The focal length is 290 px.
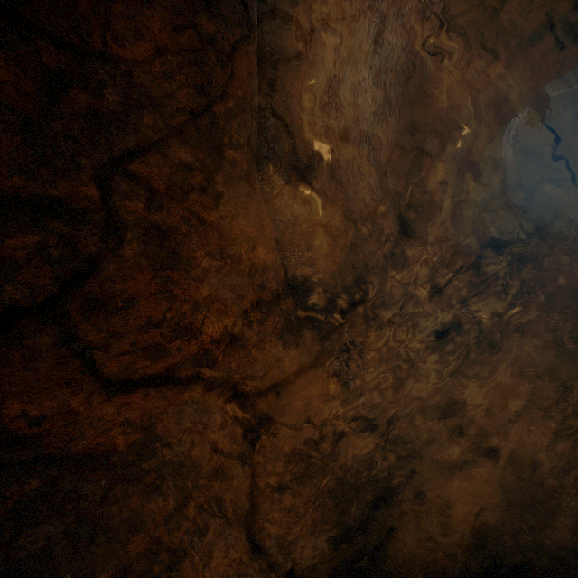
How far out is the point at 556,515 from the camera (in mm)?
2164

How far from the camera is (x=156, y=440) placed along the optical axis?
1.84 meters

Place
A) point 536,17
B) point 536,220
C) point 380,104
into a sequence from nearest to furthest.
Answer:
point 380,104, point 536,17, point 536,220

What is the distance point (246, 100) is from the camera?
2.31 meters

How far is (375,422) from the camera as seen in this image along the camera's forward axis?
3211mm

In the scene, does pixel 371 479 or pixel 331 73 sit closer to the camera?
pixel 371 479

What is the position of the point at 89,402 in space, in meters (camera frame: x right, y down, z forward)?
(-1.09, 0.62, 1.58)

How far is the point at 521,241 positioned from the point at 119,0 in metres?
11.3

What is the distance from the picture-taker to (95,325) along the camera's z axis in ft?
4.99

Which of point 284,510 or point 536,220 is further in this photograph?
point 536,220

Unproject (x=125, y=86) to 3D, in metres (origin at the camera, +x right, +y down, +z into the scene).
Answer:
(-0.92, -1.14, 1.62)

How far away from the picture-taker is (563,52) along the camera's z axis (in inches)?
215

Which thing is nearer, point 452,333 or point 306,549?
point 306,549

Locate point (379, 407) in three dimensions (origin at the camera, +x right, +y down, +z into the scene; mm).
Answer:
(1020, 1335, 3248)

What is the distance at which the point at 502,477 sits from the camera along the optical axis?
2502 millimetres

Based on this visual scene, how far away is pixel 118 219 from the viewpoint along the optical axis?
1.63 m

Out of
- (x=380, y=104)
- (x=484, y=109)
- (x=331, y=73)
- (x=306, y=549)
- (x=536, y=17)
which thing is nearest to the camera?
(x=306, y=549)

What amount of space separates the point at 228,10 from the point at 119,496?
3.21 meters

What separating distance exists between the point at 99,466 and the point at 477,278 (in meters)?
5.80

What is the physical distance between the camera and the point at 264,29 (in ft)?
8.25

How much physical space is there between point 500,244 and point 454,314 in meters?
5.47

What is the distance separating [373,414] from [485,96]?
271 inches

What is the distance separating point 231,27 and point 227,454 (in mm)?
3097
